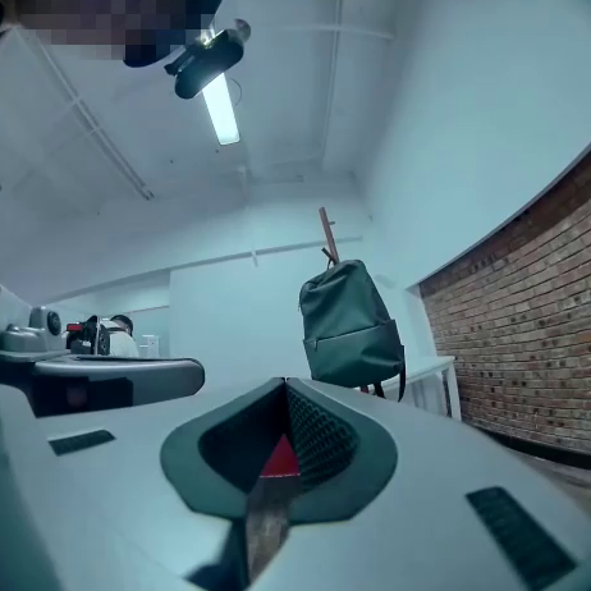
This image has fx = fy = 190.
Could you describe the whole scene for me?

The camera looks up across a pale gripper body with a dark, pointed opening in the middle. Beyond it, a dark green bag hangs from a wooden stand near a white table, with exposed brick along the right. Part of a person with dark hair and some equipment can be seen at the left, under a high white ceiling.

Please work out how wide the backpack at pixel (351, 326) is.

11.5 inches

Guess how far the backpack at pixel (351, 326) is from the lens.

22.7 inches

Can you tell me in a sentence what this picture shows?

A wide-angle view from a gripper shows a dark green backpack hanging in a white-walled room with a brick wall on one side.

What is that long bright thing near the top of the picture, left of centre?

It's a lit ceiling light.

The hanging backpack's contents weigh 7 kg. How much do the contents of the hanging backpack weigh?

7 kg

